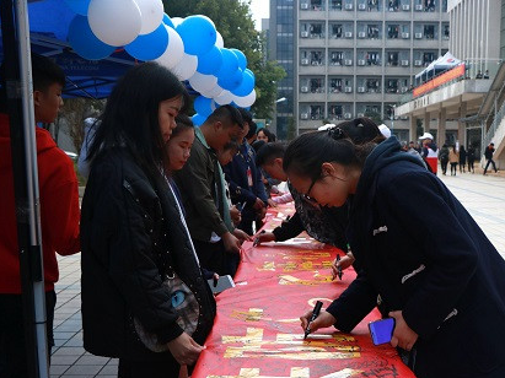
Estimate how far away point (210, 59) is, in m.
5.953
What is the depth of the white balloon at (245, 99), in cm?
795.3
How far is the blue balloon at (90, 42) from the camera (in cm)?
389.2
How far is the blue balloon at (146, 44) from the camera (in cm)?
436.3
